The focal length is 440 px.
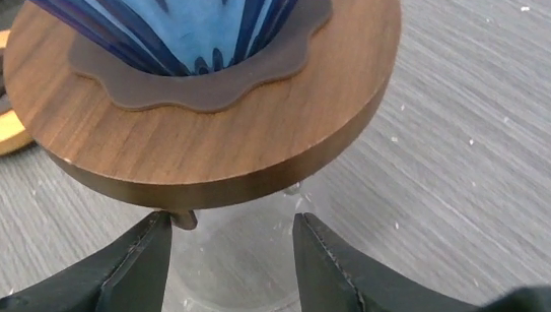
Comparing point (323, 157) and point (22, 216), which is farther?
point (22, 216)

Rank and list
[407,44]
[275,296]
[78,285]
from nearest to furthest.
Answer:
[78,285]
[275,296]
[407,44]

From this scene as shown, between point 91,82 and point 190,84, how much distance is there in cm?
2.5

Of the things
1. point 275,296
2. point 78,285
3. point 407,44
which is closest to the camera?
point 78,285

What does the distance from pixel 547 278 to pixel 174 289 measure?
7.07 inches

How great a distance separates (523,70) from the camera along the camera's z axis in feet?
0.943

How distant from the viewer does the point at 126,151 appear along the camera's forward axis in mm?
90

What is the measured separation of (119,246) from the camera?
0.344 feet

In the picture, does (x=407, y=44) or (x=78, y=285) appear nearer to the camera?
(x=78, y=285)

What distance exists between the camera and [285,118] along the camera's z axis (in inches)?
3.68

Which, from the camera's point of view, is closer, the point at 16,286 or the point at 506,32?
the point at 16,286

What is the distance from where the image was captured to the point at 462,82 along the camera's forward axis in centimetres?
28.4

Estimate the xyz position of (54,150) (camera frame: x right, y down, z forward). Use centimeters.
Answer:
(-4.8, -0.1, 9.1)

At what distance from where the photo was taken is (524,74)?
0.936ft

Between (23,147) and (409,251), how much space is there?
237 millimetres

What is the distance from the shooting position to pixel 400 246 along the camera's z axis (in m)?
0.226

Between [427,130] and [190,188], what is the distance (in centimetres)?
20.7

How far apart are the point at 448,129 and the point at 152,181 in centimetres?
21.8

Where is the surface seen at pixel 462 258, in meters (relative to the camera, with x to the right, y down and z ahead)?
(0.091, 0.051, 0.222)

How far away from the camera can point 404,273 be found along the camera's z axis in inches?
8.60

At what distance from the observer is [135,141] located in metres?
0.092

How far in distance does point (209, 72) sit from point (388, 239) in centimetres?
16.0

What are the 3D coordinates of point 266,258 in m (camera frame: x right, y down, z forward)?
(-0.005, 0.053, 0.224)
